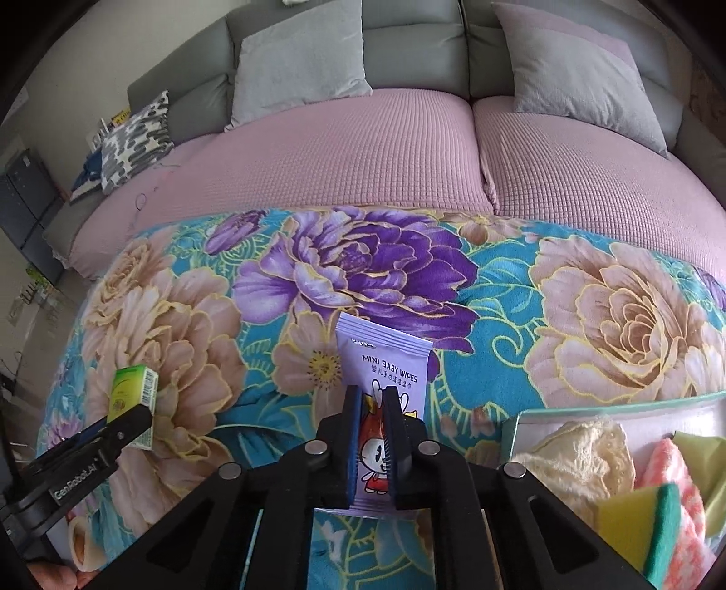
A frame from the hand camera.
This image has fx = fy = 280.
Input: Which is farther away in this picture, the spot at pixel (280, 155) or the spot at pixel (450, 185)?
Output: spot at pixel (280, 155)
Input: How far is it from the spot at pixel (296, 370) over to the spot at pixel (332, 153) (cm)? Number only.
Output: 30.5
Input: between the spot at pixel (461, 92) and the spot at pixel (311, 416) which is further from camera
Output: spot at pixel (461, 92)
